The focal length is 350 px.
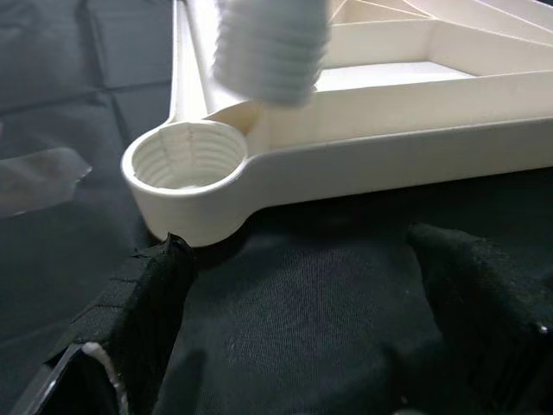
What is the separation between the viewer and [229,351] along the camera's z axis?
0.131m

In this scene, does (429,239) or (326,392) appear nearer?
(429,239)

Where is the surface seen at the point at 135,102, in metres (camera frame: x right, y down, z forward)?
(-0.106, -0.079, 0.258)

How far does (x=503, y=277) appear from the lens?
0.067 m

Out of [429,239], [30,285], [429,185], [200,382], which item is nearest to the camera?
[429,239]

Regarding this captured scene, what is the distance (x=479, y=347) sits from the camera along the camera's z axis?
71mm

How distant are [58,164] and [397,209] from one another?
0.195m

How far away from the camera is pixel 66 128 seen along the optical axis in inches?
9.16

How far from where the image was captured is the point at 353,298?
0.147m

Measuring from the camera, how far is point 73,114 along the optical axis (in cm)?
24.5

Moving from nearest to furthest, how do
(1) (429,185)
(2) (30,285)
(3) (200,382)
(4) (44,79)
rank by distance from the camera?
(3) (200,382) → (2) (30,285) → (1) (429,185) → (4) (44,79)

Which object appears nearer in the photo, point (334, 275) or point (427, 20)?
point (334, 275)

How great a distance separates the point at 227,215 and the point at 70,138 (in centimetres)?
13.9

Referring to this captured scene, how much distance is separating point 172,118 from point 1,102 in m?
0.173

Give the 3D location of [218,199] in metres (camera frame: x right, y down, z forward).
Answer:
(-0.025, -0.004, 0.146)

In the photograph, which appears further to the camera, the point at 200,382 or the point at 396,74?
the point at 396,74

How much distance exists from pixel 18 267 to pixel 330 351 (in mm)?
139

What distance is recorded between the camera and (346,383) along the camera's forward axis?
0.125 meters

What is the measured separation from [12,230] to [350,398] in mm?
171

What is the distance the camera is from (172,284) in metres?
0.086

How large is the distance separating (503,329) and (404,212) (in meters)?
0.123

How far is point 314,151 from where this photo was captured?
0.499 ft

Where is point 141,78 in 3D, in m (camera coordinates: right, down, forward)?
(-0.111, -0.107, 0.284)
